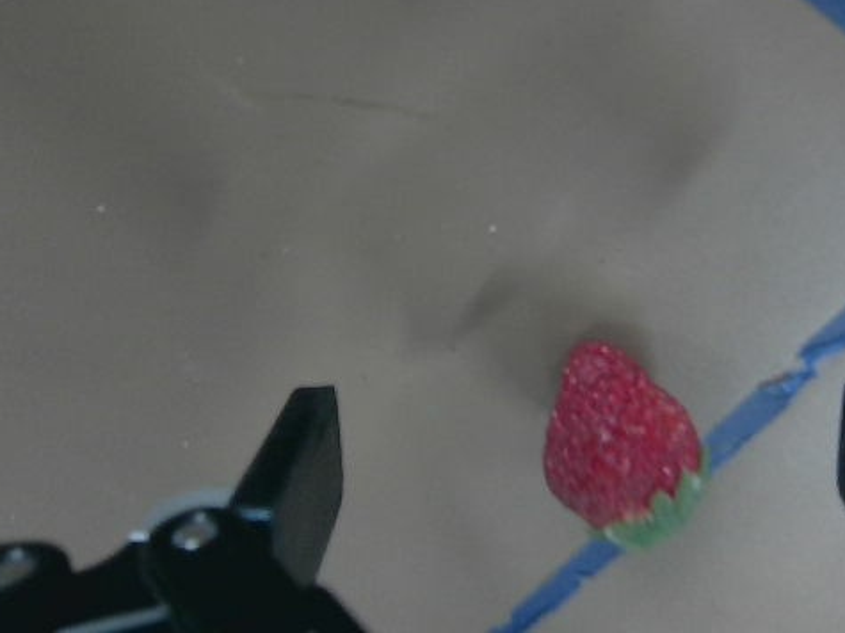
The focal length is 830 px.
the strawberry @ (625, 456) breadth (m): 0.034
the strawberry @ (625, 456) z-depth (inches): 6.2
